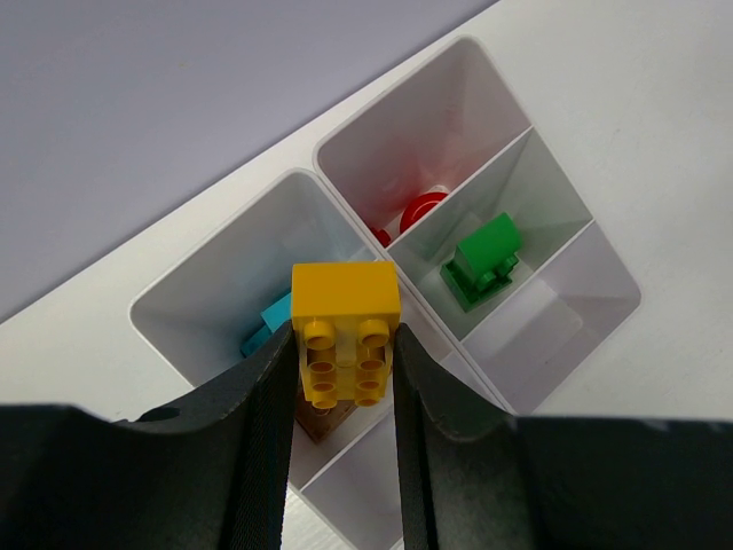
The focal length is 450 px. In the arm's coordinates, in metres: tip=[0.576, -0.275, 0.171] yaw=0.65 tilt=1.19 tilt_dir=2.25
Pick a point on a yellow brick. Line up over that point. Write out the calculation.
Yellow brick: pixel (345, 300)
Where the gripper would land: (347, 331)
Offset right in the image ≈ 0.001 m
Offset up in the image ≈ 0.005 m
Image right, in the arm's axes = (cos(yaw), sin(yaw)) = (cos(0.65), sin(0.65)) = (0.796, 0.605)
Image up, in the arm's axes = (-sin(yaw), cos(yaw)) = (-0.605, 0.796)
Move = offset right * image right + offset up * image up = 0.001 * (0.796, 0.605) + 0.005 * (-0.605, 0.796) = (-0.002, 0.005) m
Target = tip + move = (0.576, -0.275) + (-0.002, 0.005) = (0.574, -0.270) m
Length of the move = sqrt((-0.002)^2 + 0.005^2) = 0.005 m
Already lined up (within 0.02 m)? 0.005 < 0.02, so yes
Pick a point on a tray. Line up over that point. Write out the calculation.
Tray: pixel (558, 364)
Where the gripper would land: (347, 331)
Offset right in the image ≈ 0.115 m
Offset up in the image ≈ 0.006 m, after correcting for the viewing angle (in raw pixels, the point is below the landing spot)
Image right, in the arm's axes = (cos(yaw), sin(yaw)) = (cos(0.65), sin(0.65)) = (0.796, 0.605)
Image up, in the arm's axes = (-sin(yaw), cos(yaw)) = (-0.605, 0.796)
Move = offset right * image right + offset up * image up = 0.115 * (0.796, 0.605) + 0.006 * (-0.605, 0.796) = (0.088, 0.074) m
Target = tip + move = (0.576, -0.275) + (0.088, 0.074) = (0.664, -0.201) m
Length of the move = sqrt(0.088^2 + 0.074^2) = 0.115 m
Already lined up (within 0.02 m)? 0.115 >= 0.02, so no
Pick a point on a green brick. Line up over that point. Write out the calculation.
Green brick: pixel (487, 261)
Where the gripper would land: (347, 331)
Offset right in the image ≈ 0.063 m
Offset up in the image ≈ 0.054 m
Image right, in the arm's axes = (cos(yaw), sin(yaw)) = (cos(0.65), sin(0.65)) = (0.796, 0.605)
Image up, in the arm's axes = (-sin(yaw), cos(yaw)) = (-0.605, 0.796)
Move = offset right * image right + offset up * image up = 0.063 * (0.796, 0.605) + 0.054 * (-0.605, 0.796) = (0.017, 0.081) m
Target = tip + move = (0.576, -0.275) + (0.017, 0.081) = (0.593, -0.194) m
Length of the move = sqrt(0.017^2 + 0.081^2) = 0.083 m
Already lined up (within 0.02 m)? 0.083 >= 0.02, so no
